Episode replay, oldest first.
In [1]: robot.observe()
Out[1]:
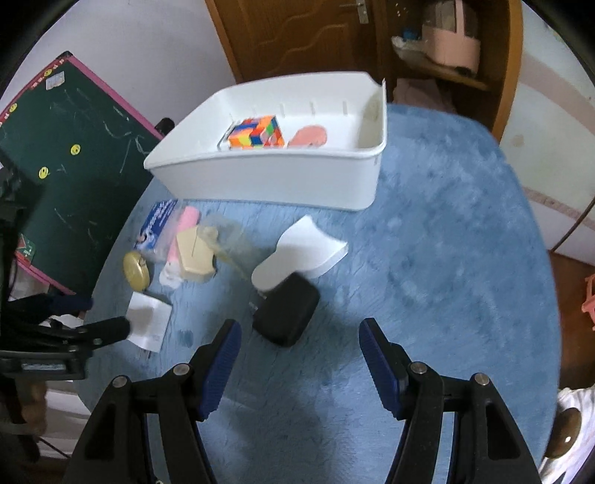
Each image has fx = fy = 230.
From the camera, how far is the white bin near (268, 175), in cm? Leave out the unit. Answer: 20.9
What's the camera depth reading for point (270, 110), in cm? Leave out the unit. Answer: 35.1
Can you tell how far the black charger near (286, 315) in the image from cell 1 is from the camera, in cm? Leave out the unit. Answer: 16.9
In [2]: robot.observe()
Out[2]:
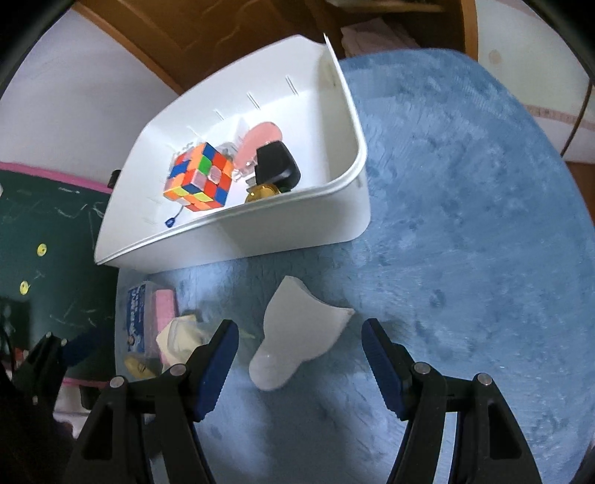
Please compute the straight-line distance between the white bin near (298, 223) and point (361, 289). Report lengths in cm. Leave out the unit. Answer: 6.4
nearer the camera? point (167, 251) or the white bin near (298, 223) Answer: white bin near (298, 223)
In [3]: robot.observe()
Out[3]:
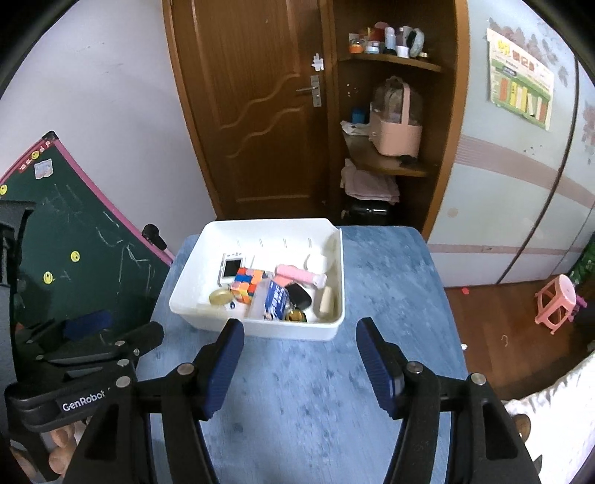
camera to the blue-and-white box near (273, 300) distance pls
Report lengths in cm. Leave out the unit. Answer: 38.5
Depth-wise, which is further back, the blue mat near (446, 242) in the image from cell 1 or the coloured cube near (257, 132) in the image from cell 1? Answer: coloured cube
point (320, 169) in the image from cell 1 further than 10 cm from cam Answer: Yes.
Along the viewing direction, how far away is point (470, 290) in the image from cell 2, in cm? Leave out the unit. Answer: 12.2
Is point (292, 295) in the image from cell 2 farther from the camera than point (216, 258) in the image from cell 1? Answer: No.
